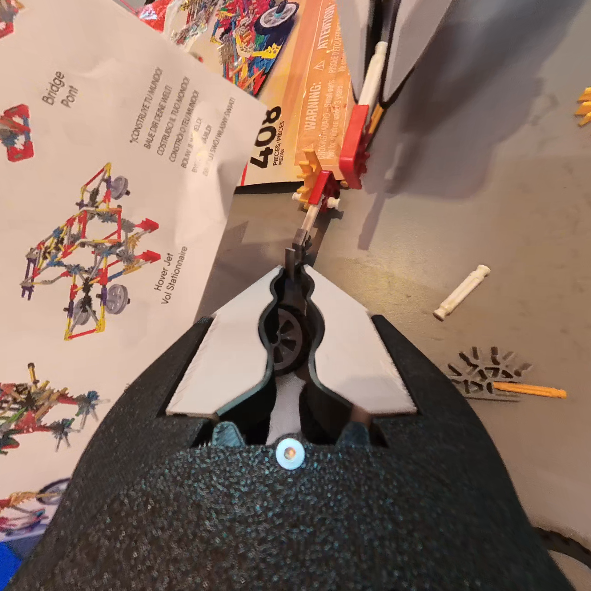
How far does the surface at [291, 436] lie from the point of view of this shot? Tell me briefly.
Around 14.5 centimetres.

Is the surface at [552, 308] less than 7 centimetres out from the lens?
No.

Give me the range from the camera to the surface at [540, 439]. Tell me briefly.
Approximately 10.8 centimetres.

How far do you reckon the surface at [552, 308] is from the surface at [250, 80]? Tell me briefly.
Roughly 25.6 centimetres.

